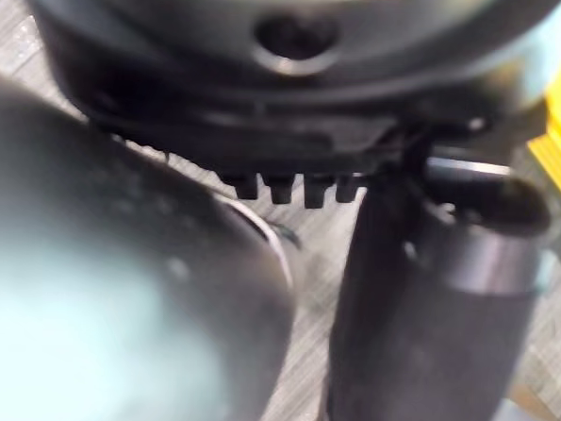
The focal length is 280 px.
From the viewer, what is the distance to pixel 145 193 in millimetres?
75

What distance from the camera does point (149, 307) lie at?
0.206ft

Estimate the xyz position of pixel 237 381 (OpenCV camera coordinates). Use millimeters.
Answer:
(-13, 50, 80)

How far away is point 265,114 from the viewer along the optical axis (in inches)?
1.89

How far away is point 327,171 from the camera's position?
2.54 inches

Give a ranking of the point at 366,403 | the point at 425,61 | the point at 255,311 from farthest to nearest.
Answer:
1. the point at 255,311
2. the point at 366,403
3. the point at 425,61

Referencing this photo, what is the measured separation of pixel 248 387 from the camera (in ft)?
0.280

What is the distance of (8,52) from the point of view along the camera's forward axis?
58.4 cm

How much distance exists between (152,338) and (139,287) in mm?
11

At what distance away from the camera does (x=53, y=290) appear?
0.168ft

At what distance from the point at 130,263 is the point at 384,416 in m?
0.066

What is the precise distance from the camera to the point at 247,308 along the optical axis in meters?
0.088

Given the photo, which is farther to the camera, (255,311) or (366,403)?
(255,311)

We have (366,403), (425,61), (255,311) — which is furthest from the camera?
(255,311)

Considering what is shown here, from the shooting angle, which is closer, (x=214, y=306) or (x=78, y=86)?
(x=78, y=86)

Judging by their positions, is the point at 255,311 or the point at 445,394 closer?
the point at 445,394

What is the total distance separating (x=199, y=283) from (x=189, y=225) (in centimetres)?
1.7

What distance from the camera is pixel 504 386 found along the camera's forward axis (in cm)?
4.7

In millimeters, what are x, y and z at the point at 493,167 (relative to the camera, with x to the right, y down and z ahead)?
(38, -8, 49)

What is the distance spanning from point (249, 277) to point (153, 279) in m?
0.035

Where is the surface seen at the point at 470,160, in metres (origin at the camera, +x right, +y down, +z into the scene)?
(0.033, -0.009, 0.048)

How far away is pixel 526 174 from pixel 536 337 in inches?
16.01

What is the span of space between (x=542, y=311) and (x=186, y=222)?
90.9 centimetres
